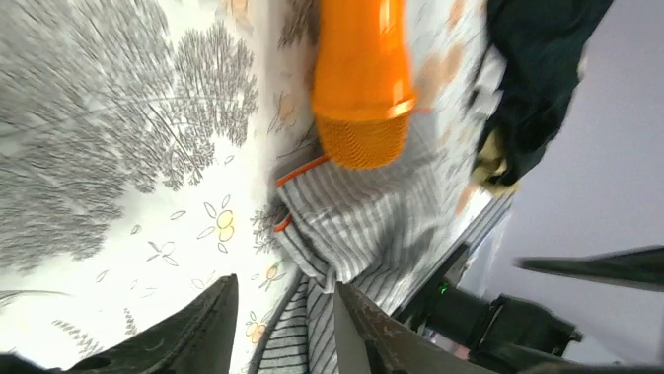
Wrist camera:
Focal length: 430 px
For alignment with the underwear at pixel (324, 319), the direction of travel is right.
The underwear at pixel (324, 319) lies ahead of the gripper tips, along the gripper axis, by 47 millimeters.
